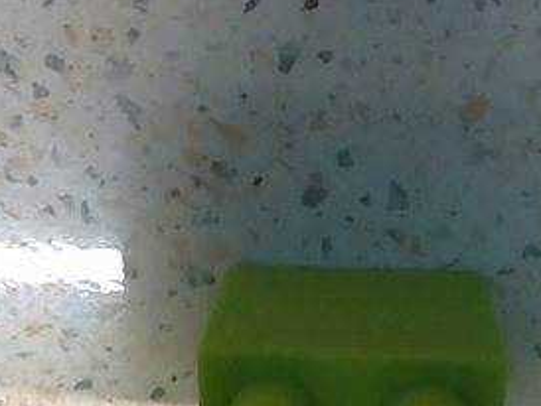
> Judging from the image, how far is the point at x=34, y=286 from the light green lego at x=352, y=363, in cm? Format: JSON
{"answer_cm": 4.5}
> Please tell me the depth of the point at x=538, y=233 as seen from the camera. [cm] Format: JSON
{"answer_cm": 9.0}
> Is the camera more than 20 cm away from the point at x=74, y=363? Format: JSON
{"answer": false}
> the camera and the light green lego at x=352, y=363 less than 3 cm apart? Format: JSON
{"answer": false}
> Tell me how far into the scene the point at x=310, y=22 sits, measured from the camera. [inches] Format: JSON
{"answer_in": 3.3}
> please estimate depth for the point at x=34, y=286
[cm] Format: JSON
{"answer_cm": 10.2}
